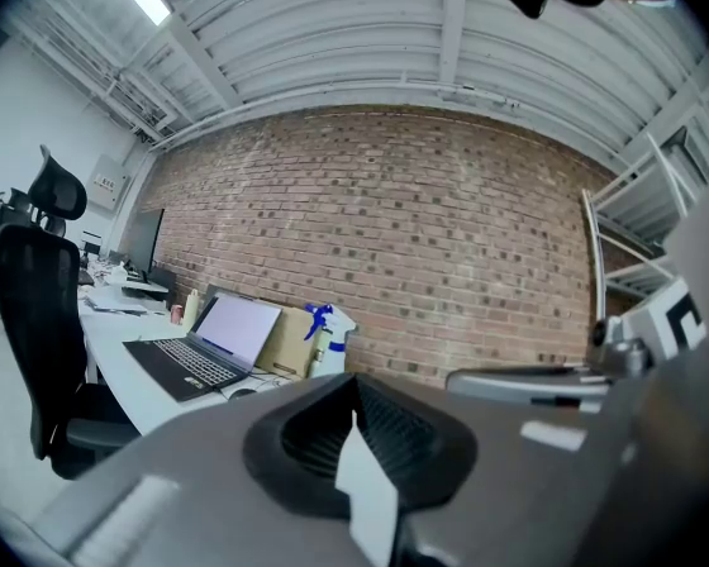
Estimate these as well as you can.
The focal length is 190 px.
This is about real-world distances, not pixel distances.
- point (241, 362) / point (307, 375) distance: 0.218 m
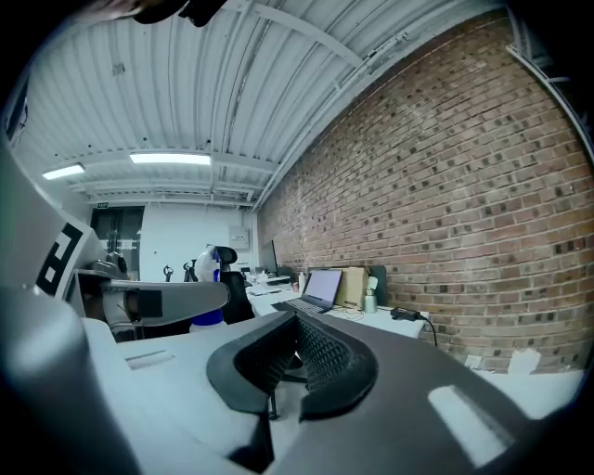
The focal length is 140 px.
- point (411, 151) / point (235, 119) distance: 1.917 m
